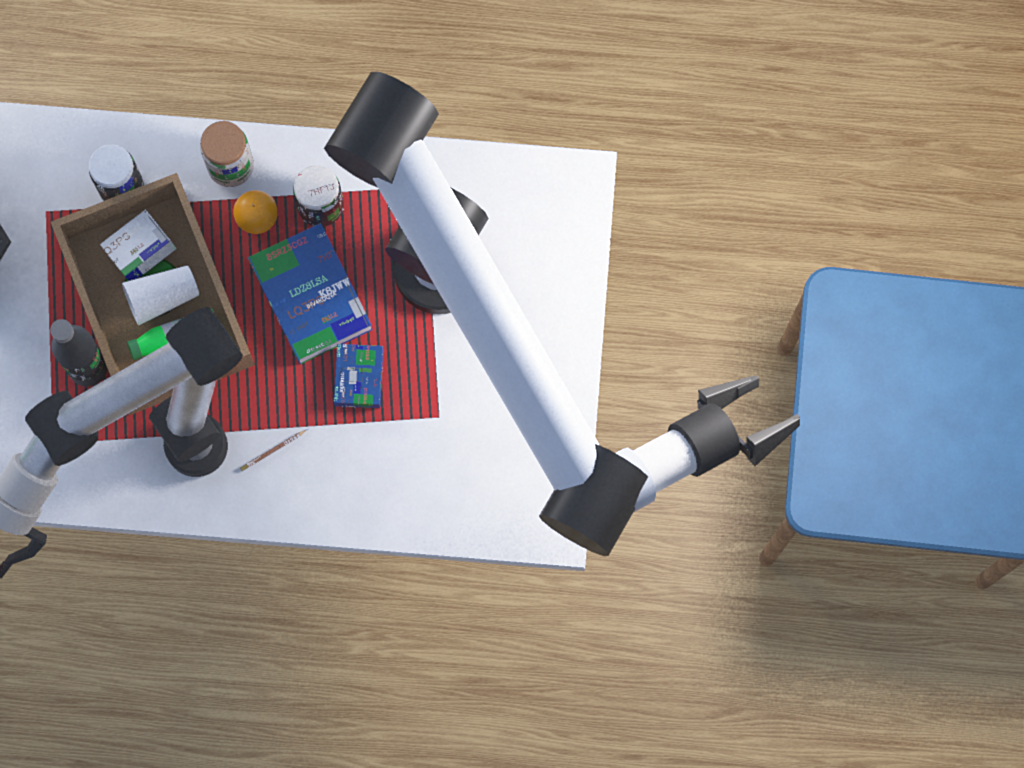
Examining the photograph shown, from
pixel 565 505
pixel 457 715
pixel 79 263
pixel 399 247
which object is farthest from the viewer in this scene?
pixel 457 715

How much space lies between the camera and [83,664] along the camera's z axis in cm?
426.2

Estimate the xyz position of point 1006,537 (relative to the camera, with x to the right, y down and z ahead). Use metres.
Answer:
(0.777, 0.241, 3.857)

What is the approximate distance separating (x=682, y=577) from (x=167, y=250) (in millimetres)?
1172

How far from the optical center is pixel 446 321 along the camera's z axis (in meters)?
3.69

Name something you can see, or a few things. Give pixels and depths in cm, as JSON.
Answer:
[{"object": "book", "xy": [310, 293], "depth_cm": 366.5}, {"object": "pencil", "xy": [272, 450], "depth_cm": 363.7}]

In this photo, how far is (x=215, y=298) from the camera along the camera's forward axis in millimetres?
3690

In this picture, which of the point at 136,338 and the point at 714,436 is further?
the point at 136,338

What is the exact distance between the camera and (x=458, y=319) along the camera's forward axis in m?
3.19

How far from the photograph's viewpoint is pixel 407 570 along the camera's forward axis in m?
4.30

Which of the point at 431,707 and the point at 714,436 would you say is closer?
the point at 714,436

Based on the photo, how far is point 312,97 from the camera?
4492 millimetres

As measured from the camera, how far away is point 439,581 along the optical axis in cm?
429.8

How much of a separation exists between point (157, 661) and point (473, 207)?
121.1 centimetres

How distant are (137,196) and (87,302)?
0.18 m

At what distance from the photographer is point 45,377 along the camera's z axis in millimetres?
3665

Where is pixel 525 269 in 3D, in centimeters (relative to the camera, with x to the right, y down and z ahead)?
(2.0, -17.3, 370.7)

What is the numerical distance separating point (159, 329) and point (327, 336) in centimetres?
24.8
